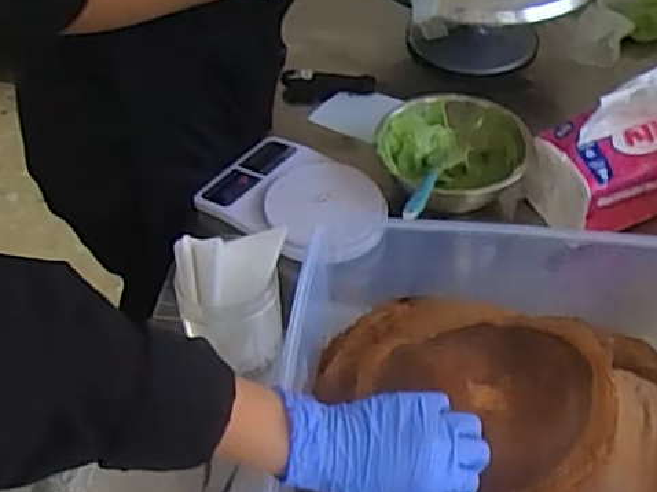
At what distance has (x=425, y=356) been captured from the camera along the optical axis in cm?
61.2

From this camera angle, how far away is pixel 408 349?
62.4 cm

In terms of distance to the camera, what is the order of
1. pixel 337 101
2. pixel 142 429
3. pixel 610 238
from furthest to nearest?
pixel 337 101, pixel 610 238, pixel 142 429

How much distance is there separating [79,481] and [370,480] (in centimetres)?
85.8

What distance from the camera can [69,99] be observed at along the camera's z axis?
0.884 metres

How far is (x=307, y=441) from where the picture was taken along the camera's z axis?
19.22 inches

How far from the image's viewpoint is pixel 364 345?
2.196 feet

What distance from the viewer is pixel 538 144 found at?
81.2 centimetres

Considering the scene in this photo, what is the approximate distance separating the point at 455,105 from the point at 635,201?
0.770 ft

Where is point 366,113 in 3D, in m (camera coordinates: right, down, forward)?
(0.049, -0.171, 1.016)

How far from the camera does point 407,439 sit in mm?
503

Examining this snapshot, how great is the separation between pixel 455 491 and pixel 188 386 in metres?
0.184

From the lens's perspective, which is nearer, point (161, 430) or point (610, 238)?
point (161, 430)

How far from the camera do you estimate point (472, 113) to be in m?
0.911

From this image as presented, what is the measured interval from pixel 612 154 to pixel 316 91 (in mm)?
386

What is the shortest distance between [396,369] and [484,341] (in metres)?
0.074

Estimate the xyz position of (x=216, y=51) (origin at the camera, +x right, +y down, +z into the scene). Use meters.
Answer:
(-0.122, -0.212, 0.864)

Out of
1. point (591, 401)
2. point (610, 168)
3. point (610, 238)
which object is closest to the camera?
point (591, 401)

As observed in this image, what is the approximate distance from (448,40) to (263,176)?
359 millimetres

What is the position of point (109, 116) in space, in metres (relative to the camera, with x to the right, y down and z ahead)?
(-0.241, -0.143, 0.874)

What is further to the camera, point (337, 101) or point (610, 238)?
point (337, 101)

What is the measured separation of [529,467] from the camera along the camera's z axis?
528mm
